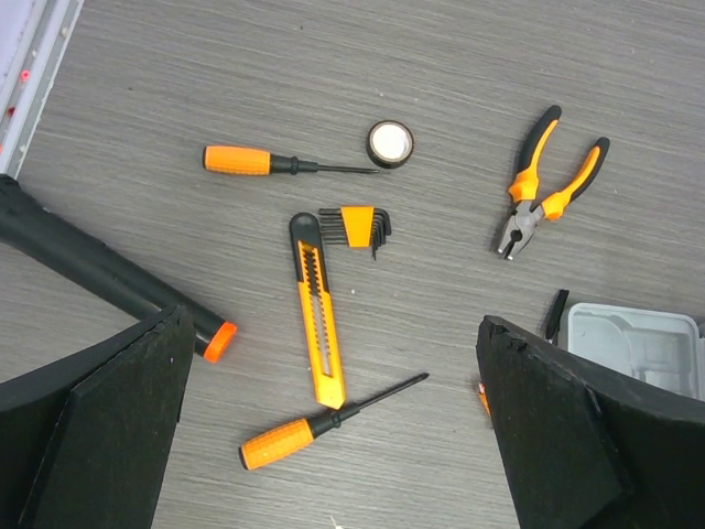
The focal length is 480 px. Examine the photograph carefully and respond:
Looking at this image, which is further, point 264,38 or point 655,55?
point 655,55

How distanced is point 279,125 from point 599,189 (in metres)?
0.307

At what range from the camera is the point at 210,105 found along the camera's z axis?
0.419m

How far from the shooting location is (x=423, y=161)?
0.436 m

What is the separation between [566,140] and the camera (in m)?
0.460

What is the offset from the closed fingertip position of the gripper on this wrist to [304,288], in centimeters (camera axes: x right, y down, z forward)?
(-3.3, 0.0, 23.5)

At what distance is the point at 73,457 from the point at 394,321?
1.091 feet

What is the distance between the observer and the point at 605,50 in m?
0.488

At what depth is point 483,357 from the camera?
0.144 m

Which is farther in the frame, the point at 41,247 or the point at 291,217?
the point at 291,217

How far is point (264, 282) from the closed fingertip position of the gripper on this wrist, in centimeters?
25.4

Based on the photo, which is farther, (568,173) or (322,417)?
(568,173)

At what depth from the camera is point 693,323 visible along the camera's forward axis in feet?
1.367

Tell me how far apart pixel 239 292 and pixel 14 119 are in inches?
9.68

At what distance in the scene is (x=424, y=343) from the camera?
1.321 ft

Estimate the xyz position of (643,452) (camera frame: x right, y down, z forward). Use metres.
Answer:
(0.042, 0.027, 0.068)

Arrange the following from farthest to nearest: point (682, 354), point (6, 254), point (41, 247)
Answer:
point (682, 354) → point (6, 254) → point (41, 247)

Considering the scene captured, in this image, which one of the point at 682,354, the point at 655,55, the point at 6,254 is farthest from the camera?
the point at 655,55

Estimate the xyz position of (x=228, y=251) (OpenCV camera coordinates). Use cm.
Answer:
(-10.3, -1.0, 39.6)

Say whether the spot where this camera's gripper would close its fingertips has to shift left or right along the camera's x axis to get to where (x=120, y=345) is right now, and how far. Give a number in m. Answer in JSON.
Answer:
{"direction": "left", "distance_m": 0.048}

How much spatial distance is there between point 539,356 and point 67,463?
0.094 m

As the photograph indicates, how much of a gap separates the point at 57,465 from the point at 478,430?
0.367 m

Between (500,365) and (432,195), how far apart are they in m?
0.316

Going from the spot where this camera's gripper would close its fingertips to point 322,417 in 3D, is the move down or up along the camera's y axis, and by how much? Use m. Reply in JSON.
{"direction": "down", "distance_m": 0.100}

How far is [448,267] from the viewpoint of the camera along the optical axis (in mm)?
419

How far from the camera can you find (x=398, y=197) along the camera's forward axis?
1.396 ft

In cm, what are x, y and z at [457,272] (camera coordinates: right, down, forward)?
(9.2, 0.7, 41.9)
